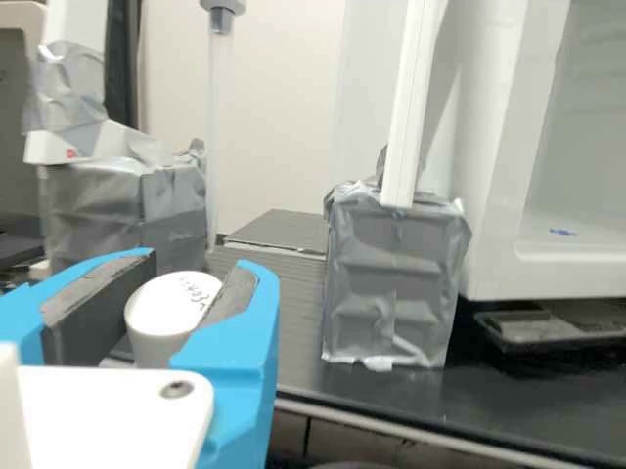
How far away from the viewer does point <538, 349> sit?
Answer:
~11.6 in.
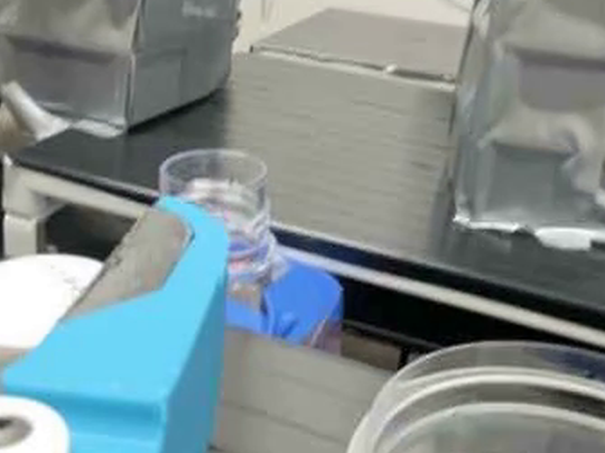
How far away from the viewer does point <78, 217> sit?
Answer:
~13.2 in.
